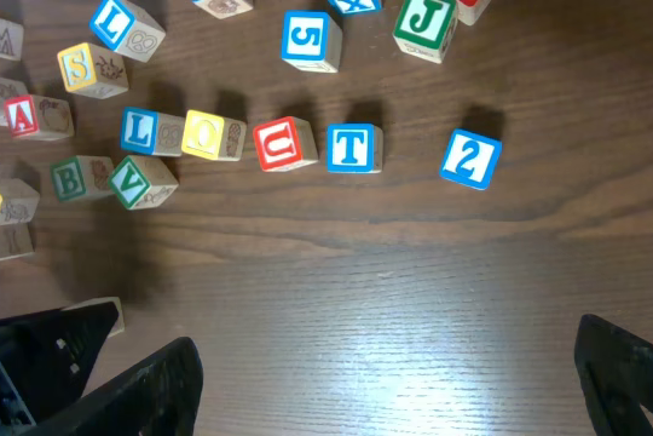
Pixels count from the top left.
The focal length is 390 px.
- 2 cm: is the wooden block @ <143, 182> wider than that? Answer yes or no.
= yes
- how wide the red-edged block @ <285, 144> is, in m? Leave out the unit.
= 0.040
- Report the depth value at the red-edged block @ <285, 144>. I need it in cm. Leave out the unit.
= 25.7
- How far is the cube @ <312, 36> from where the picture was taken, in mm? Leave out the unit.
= 246
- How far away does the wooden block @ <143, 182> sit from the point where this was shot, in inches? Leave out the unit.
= 11.2
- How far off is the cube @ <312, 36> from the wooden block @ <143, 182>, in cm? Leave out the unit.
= 16.1
